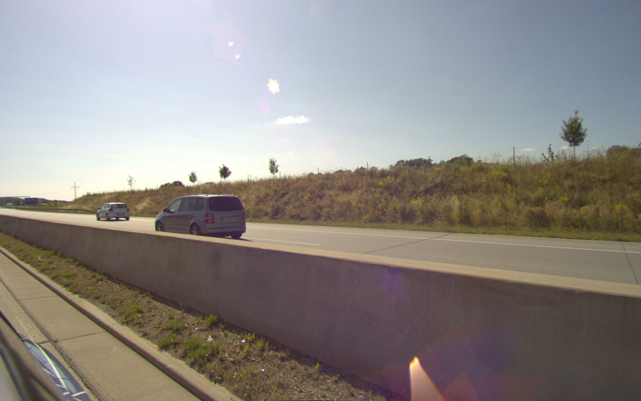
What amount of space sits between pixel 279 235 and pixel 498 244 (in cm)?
645

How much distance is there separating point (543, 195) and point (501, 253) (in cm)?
1080

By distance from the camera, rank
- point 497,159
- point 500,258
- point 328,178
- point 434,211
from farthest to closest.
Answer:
point 328,178 > point 497,159 > point 434,211 > point 500,258

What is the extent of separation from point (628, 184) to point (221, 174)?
4418cm

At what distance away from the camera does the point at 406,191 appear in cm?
2175

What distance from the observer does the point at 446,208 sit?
61.0 feet

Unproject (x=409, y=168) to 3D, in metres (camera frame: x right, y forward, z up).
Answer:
(6.74, 23.93, 2.15)

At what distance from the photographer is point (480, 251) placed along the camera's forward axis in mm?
8541

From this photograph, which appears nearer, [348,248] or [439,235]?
[348,248]

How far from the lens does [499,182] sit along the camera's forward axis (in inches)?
737

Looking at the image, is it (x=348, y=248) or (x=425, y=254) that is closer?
(x=425, y=254)

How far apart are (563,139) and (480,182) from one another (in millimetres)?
8865

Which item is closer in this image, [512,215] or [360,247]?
[360,247]

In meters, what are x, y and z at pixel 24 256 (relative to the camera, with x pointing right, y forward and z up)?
(-8.41, 9.61, -1.61)

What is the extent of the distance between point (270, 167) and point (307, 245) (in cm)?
3321

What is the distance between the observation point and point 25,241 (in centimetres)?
1300

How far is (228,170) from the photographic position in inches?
1958

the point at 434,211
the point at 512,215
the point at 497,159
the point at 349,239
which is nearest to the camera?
the point at 349,239

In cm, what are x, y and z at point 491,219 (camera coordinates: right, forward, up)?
(866, 1641, -94)

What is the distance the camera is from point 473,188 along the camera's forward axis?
19348 millimetres

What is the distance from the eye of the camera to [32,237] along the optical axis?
12.4m

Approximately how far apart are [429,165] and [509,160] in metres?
4.68

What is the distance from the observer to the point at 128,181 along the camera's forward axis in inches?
3011
